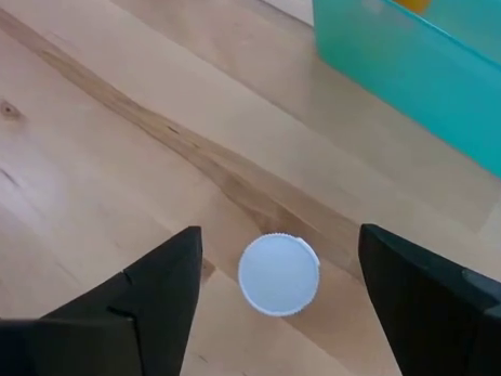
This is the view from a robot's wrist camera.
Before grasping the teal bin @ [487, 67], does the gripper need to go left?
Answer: nope
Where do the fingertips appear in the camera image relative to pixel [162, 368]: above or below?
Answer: above
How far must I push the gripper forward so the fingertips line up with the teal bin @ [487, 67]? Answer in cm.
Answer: 3.4
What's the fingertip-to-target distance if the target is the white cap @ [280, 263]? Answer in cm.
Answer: 0.9
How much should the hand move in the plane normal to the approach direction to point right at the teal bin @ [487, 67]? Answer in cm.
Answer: right: 7.2 / up: 5.0
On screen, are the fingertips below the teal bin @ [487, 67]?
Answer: yep
